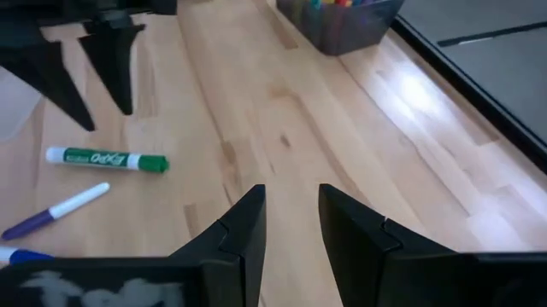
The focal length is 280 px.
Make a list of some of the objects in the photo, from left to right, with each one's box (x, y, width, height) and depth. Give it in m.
- purple marker: [2, 182, 107, 58], 0.245 m
- green dry-erase marker: [45, 147, 124, 26], 0.278 m
- dark plastic bin: [277, 0, 127, 55], 0.389 m

